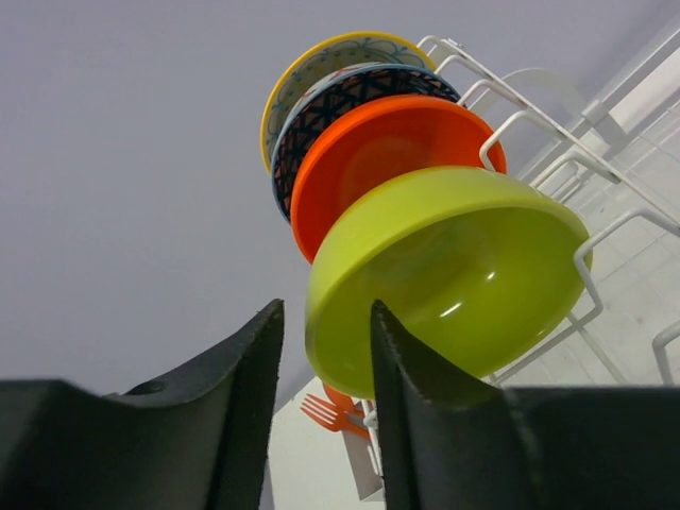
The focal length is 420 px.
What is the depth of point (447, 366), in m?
0.086
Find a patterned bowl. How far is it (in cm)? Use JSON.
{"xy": [338, 52], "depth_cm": 22.2}
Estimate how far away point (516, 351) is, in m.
0.180
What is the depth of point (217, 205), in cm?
44.1
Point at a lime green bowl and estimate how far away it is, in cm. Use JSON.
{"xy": [461, 249], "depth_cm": 18.2}
